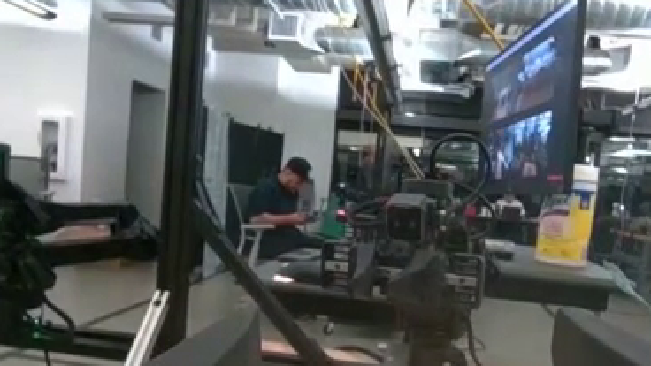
the point at (602, 20) camera range (meters): 4.396
estimated depth of the point at (566, 25) (meters): 1.126
closer one (the point at (451, 320), the point at (121, 327)): point at (451, 320)
the point at (181, 193) compared to the point at (59, 103), nearer: point at (181, 193)
the point at (565, 158) distance to camera (meters): 1.059
